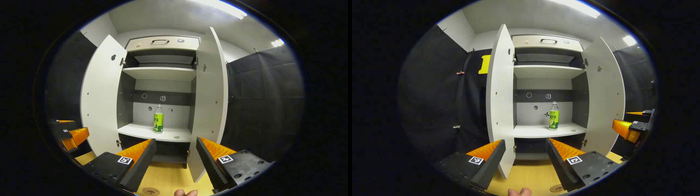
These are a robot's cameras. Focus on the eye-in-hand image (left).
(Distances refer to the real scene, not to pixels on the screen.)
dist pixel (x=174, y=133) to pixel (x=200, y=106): 30.6cm.
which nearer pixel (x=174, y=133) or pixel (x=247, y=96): Pixel (x=174, y=133).
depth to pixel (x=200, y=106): 36.0cm.
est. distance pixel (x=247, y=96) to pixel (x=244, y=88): 12.8cm.
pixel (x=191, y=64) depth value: 68.8cm.
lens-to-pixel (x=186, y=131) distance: 60.2cm.
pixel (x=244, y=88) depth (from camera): 80.3cm.
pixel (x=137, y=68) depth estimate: 47.8cm.
